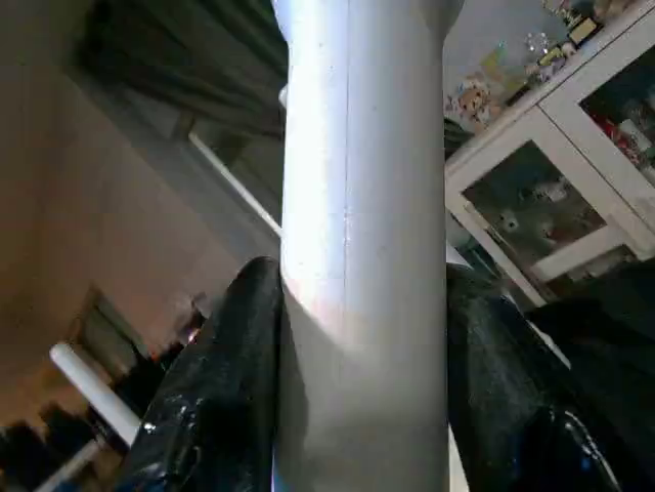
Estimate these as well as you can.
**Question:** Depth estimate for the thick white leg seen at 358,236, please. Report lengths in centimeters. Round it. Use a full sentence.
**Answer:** The range from the camera to the thick white leg seen at 358,236 is 9 centimeters.

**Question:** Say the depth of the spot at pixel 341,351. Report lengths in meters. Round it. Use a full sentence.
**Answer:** The spot at pixel 341,351 has a depth from the camera of 0.08 meters.

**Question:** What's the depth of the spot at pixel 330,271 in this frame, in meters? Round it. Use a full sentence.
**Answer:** In camera coordinates, the spot at pixel 330,271 has a depth of 0.08 meters.

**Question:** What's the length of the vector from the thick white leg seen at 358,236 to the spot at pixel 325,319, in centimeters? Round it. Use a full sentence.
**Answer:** The Euclidean distance from the thick white leg seen at 358,236 to the spot at pixel 325,319 measures 2 centimeters.

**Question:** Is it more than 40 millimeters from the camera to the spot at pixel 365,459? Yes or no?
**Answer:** Yes

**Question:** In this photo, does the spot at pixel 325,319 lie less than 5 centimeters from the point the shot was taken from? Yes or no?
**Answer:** No

